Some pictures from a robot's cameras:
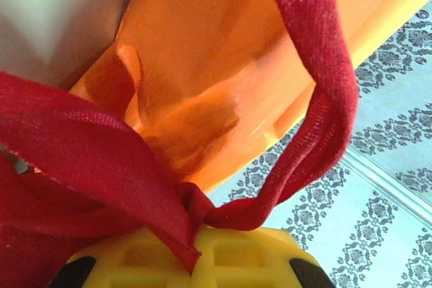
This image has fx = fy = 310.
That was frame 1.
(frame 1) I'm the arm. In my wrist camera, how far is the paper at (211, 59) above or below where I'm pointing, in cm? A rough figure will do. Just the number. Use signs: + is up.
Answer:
+5
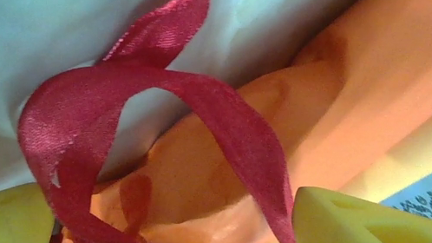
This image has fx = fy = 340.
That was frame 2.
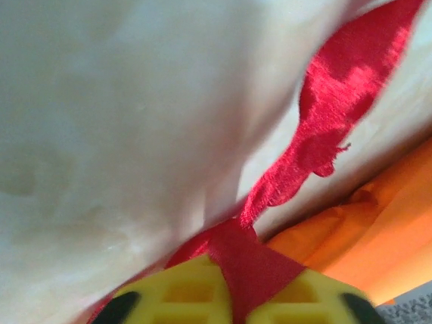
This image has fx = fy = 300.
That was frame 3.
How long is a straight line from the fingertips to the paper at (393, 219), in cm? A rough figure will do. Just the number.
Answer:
13
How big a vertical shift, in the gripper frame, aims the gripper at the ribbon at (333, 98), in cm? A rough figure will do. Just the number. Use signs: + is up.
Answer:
+5
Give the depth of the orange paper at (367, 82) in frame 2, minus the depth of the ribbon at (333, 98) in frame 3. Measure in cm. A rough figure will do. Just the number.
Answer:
2
